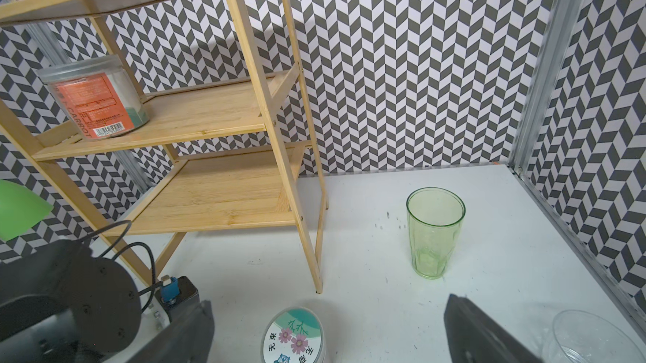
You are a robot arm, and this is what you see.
Determine the lateral and vertical displacement of the end effector required to align it with the jar at column 96, row 103 in the gripper's own frame.
Options: left: 11 inches, up: 1 inch | right: 11 inches, up: 1 inch | right: 11 inches, down: 1 inch | left: 11 inches, down: 1 inch
left: 11 inches, up: 1 inch
What is the distance that the fingertips are from the pink-flower container at column 293, row 346?
Options: 23 inches | 10 inches | 15 inches | 6 inches
10 inches
Along the gripper's forward direction, how far do the fingertips have left to the jar at column 96, row 103?
Options: 10 inches | 3 inches | 5 inches
10 inches
